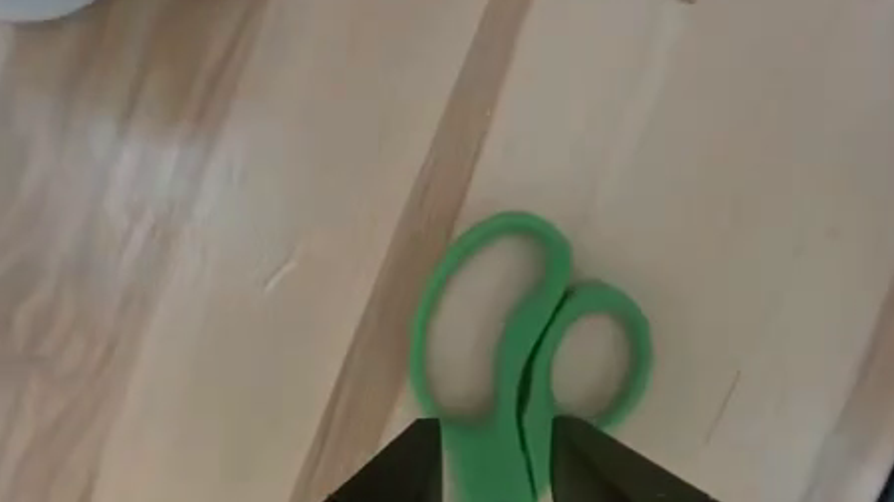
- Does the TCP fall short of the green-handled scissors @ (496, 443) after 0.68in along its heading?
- Yep.
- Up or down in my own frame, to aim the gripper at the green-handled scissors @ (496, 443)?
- Down.
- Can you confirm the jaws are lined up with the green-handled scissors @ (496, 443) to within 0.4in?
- Nope.
